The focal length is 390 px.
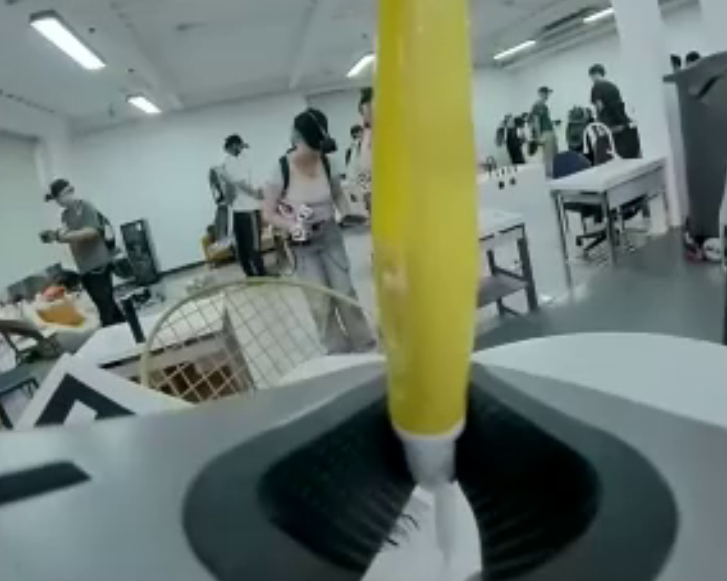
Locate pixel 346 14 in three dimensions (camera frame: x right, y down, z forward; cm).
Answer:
(-30.4, -294.7, 353.6)

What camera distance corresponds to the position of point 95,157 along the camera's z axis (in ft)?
17.801

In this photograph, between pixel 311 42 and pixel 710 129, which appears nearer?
pixel 710 129

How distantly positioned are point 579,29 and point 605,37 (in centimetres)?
38.6

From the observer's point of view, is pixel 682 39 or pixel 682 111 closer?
pixel 682 111

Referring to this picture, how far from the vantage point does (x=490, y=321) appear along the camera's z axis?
6.880 ft

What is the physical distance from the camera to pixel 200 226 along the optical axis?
239.34 inches

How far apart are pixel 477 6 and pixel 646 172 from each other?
340.4 centimetres

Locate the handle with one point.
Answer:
(421, 170)

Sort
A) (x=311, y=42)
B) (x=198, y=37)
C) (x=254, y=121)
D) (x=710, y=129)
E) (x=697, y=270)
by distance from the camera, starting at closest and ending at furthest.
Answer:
(x=710, y=129)
(x=697, y=270)
(x=198, y=37)
(x=311, y=42)
(x=254, y=121)

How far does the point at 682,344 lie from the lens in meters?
0.341

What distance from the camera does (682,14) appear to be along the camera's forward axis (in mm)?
3270

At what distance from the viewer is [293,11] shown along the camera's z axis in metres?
3.299

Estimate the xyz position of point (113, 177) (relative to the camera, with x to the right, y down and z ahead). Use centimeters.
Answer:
(-394.4, -150.9, 558.0)

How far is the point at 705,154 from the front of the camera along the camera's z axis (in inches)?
53.84

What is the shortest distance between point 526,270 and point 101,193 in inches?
249.33

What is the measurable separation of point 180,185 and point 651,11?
6.368m

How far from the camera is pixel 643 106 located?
1.899 metres
